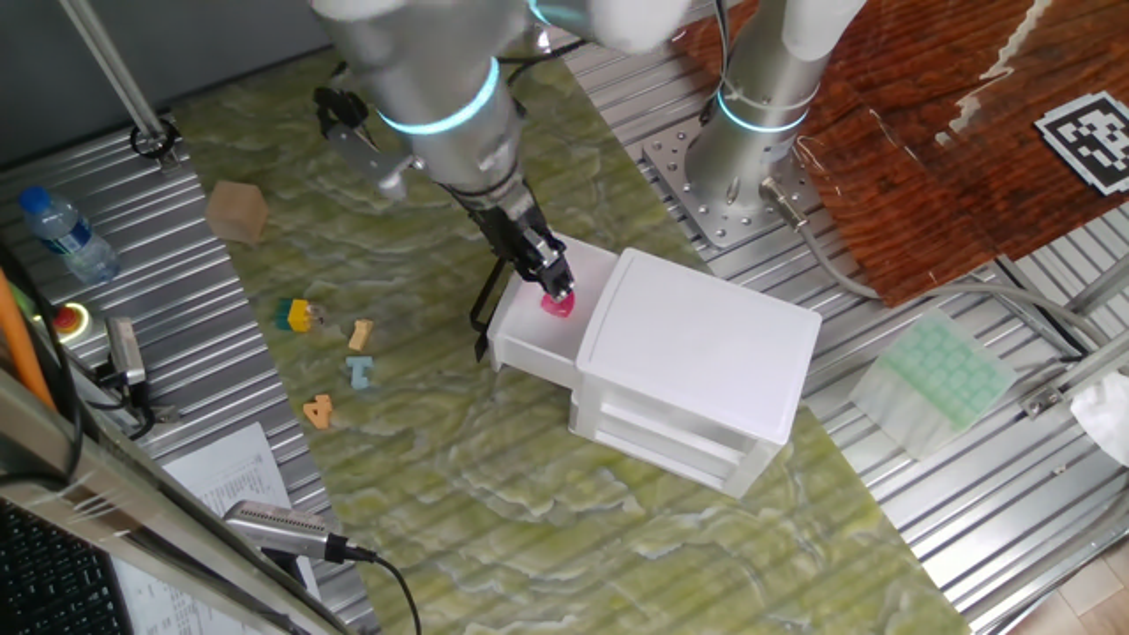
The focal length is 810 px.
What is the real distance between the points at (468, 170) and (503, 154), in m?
0.032
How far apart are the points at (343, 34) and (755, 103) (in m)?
0.647
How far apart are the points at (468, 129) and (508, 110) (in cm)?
4.6
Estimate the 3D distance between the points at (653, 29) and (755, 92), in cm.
52.6
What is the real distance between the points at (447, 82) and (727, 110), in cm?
60.6
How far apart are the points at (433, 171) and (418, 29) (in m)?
0.152
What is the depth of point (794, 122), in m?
1.083
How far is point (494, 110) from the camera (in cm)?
63.3
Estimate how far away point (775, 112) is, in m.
1.050
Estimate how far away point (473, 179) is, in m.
0.671
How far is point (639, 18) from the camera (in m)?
0.531
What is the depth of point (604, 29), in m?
0.537
